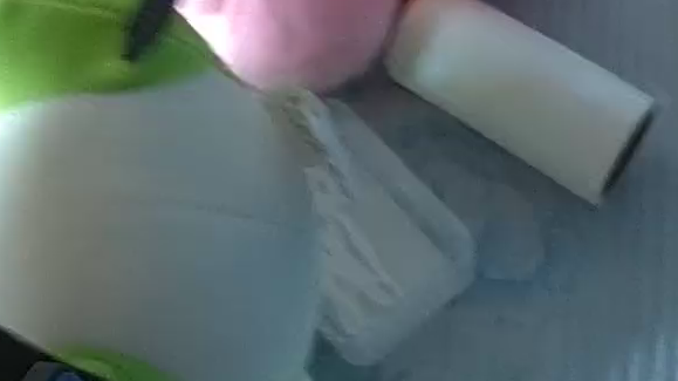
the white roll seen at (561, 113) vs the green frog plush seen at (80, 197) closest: The green frog plush
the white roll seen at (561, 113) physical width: 4 centimeters
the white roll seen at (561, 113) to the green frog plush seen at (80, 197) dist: 17 centimeters
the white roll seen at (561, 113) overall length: 10 centimeters
